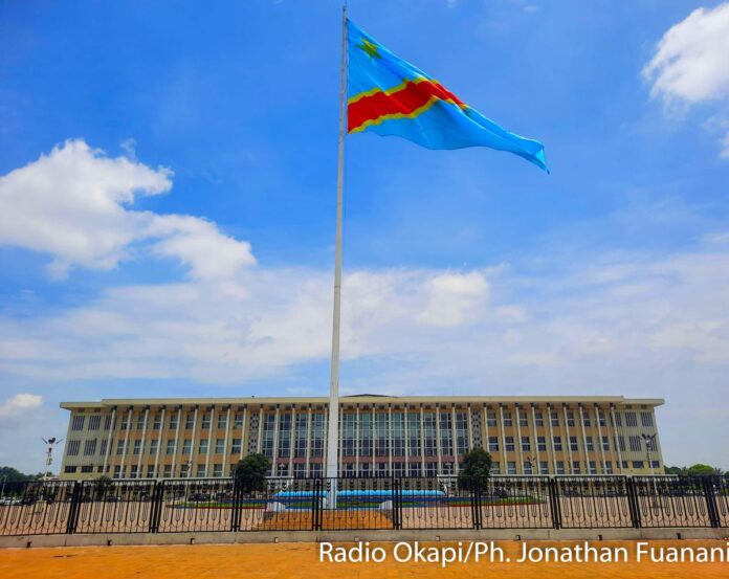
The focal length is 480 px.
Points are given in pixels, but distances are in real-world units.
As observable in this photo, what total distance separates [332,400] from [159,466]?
174 feet

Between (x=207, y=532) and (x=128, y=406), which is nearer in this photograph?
(x=207, y=532)

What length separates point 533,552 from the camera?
9320mm

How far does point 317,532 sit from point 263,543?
1.17 metres

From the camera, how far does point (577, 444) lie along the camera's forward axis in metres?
60.3

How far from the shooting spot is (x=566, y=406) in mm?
61656

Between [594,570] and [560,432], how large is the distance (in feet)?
192

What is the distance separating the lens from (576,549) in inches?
380

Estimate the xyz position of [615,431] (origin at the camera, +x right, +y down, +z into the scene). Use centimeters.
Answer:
(3156, 1792, 6056)

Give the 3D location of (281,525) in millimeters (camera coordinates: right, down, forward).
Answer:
(-2072, 5863, 11977)

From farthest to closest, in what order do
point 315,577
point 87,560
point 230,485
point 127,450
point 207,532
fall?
point 127,450 → point 230,485 → point 207,532 → point 87,560 → point 315,577

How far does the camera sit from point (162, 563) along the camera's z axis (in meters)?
8.38

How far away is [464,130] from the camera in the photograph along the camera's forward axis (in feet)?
46.1

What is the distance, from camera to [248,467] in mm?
44719

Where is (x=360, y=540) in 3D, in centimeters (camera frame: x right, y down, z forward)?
(-8, 538, 1030)

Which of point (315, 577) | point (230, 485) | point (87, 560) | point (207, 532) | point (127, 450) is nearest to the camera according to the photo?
point (315, 577)

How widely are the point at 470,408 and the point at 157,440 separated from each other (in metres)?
39.8

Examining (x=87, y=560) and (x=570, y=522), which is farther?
(x=570, y=522)

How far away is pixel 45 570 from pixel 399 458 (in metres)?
55.4

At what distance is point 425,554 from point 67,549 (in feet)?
24.1

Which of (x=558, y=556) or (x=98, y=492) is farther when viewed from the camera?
(x=98, y=492)

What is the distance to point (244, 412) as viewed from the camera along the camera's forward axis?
61312mm

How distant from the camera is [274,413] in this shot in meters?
61.8
